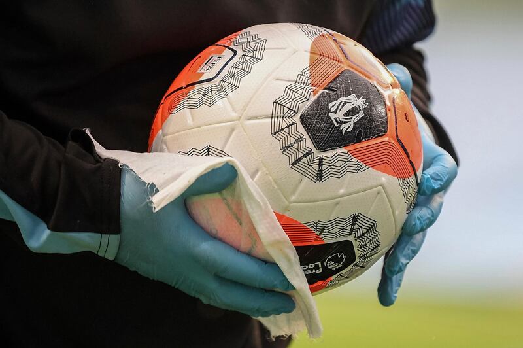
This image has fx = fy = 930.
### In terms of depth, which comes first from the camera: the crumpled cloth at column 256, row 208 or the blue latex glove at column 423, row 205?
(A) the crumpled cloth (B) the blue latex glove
A

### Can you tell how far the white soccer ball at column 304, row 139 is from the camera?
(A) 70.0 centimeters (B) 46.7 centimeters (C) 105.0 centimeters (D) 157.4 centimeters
A

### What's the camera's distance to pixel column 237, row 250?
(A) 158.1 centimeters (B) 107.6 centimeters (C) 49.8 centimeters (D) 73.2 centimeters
D

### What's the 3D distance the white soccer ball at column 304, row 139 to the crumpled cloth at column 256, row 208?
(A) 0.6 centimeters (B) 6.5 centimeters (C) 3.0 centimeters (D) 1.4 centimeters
B

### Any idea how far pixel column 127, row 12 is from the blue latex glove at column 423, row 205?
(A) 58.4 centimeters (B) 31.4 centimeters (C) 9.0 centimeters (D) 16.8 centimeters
B

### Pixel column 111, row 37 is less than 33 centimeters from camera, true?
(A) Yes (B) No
B

